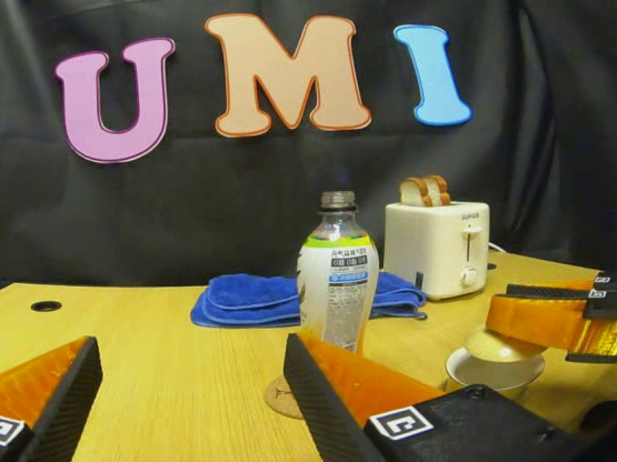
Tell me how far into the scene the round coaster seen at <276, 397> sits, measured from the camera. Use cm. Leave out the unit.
27.9
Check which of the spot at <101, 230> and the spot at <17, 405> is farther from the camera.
spot at <101, 230>
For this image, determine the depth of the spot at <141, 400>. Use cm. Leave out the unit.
25.2
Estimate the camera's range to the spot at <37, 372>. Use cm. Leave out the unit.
8.9
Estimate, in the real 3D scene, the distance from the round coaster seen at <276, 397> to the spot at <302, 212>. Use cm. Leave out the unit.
48.5
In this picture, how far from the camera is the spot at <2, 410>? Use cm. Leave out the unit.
6.3
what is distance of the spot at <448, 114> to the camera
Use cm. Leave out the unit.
79.2
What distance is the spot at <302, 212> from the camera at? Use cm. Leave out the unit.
71.9
